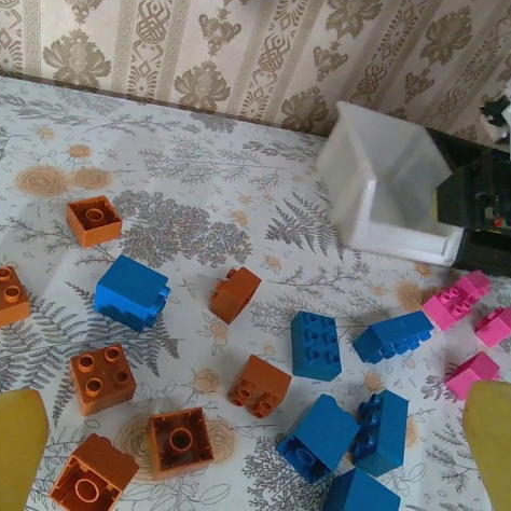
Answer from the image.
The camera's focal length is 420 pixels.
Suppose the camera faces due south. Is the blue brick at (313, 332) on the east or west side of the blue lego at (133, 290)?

West

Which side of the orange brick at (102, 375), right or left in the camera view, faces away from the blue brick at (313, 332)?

Left

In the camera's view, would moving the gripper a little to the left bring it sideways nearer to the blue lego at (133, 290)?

Yes

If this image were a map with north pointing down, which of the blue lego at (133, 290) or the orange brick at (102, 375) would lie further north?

The orange brick

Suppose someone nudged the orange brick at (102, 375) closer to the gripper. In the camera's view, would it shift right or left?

Right

